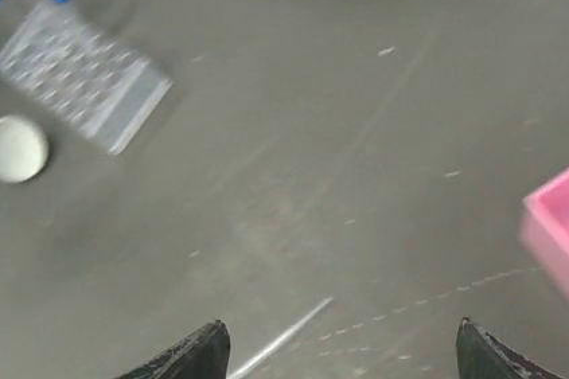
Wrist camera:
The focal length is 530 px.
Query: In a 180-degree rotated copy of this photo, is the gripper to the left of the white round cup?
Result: yes
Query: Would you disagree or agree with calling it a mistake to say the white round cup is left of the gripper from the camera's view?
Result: disagree
